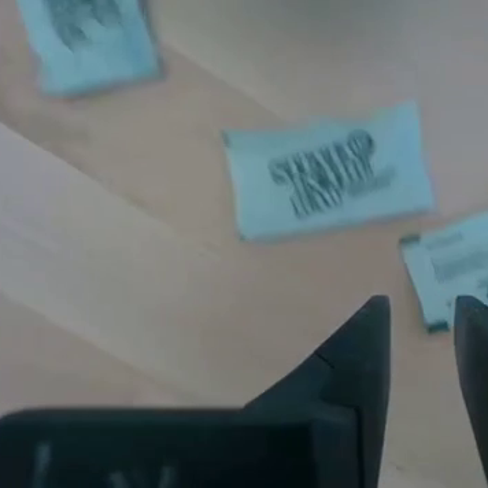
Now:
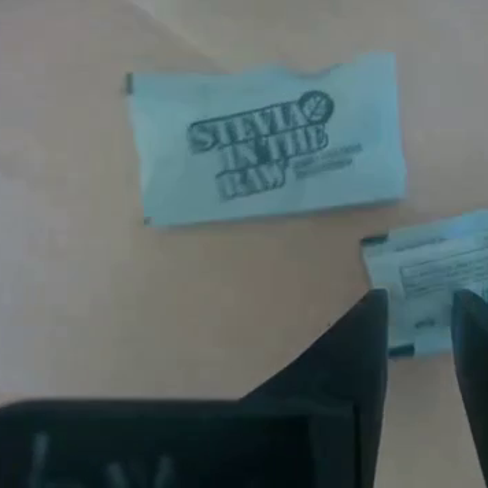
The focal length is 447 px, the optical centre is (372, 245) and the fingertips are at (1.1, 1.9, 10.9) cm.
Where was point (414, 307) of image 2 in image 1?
[445, 289]
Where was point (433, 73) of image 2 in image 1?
[448, 114]
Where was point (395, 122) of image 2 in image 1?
[421, 152]
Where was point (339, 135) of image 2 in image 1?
[379, 164]
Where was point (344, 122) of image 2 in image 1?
[383, 155]
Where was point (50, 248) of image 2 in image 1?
[168, 258]
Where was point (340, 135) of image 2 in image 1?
[380, 164]
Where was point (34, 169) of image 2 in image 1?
[158, 202]
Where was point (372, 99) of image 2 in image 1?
[402, 136]
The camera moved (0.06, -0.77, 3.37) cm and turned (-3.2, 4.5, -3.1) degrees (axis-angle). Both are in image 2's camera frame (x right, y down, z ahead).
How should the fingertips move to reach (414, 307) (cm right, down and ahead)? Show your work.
In image 1: (445, 289)
Lens distortion: small
Without the rotation = (445, 289) rotated by (3.2, -4.5, 3.1) degrees = (407, 266)
Shift in y = 266 − 307 = -41 px
Pixels from centre = 266 − 245 = 21 px
Depth = (focal length × move down − pixels from centre × move ahead) / shift = (447 × (-0.77) − 21 × 3.37) / (-41) = (-344.19 − 70.77) / (-41) = -414.96 / (-41) = 10.1 cm
Right of the camera = (x − centre x) × depth / focal length = (414 − 372) × 10.1 / 447 = 0.9 cm
Down from the camera = (y − centre y) × depth / focal length = (307 − 245) × 10.1 / 447 = 1.4 cm
From the fingertips = (right, down, depth) − fingertips = (0.9, 1.4, 10.1) − (1.1, 1.9, 10.9) = (-0.2, -0.5, -0.8) cm
Is that point where the fingertips would close? yes
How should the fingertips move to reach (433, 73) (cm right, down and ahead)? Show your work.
In image 1: (448, 114)
Lens distortion: small
Without the rotation = (448, 114) rotated by (3.2, -4.5, 3.1) degrees = (421, 91)
Shift in y = 91 − 73 = 18 px
Pixels from centre = 91 − 245 = -154 px
Depth = (focal length × move down − pixels from centre × move ahead) / shift = (447 × (-0.77) − (-154) × 3.37) / 18 = (-344.19 − (-518.98)) / 18 = 174.79 / 18 = 9.7 cm
Right of the camera = (x − centre x) × depth / focal length = (433 − 372) × 9.7 / 447 = 1.3 cm
Down from the camera = (y − centre y) × depth / focal length = (73 − 245) × 9.7 / 447 = -3.7 cm
From the fingertips = (right, down, depth) − fingertips = (1.3, -3.7, 9.7) − (1.1, 1.9, 10.9) = (0.2, -5.6, -1.2) cm
Is that point where the fingertips would close? no
